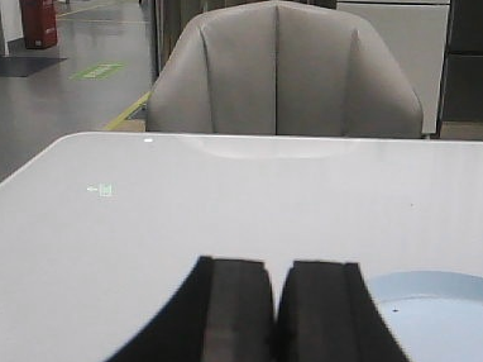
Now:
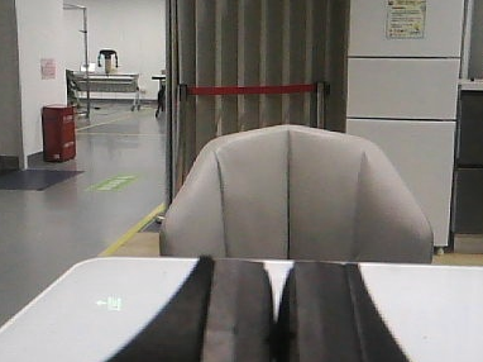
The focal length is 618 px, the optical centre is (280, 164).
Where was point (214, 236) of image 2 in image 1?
[201, 114]
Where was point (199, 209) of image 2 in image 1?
[184, 86]
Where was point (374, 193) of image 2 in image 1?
[364, 70]
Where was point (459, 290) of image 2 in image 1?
[447, 162]
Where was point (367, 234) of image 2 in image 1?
[356, 113]
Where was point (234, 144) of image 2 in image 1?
[220, 20]
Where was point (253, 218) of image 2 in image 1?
[240, 97]
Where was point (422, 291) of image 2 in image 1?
[410, 164]
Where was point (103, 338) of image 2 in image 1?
[89, 205]
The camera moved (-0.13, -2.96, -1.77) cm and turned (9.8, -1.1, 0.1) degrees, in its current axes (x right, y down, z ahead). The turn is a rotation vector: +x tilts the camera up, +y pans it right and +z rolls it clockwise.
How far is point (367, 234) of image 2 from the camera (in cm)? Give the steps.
Same point in image 1: (356, 113)
Lens distortion: small
Without the rotation = (356, 113) rotated by (-9.8, 1.1, -0.1) degrees = (368, 219)
Shift in y = 219 − 234 = -15 px
Pixels from centre = 219 − 164 = 55 px
Depth = (focal length × move down − pixels from centre × move ahead) / shift = (618 × (-2.96) − 55 × (-1.77)) / (-15) = (-1829.28 − (-97.35)) / (-15) = -1731.93 / (-15) = 115.5 cm
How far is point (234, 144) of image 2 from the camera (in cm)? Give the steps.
Same point in image 1: (220, 20)
Lens distortion: small
Without the rotation = (220, 20) rotated by (-9.8, 1.1, -0.1) degrees = (233, 128)
Shift in y = 128 − 144 = -16 px
Pixels from centre = 128 − 164 = -36 px
Depth = (focal length × move down − pixels from centre × move ahead) / shift = (618 × (-2.96) − (-36) × (-1.77)) / (-16) = (-1829.28 − 63.72) / (-16) = -1893 / (-16) = 118.3 cm
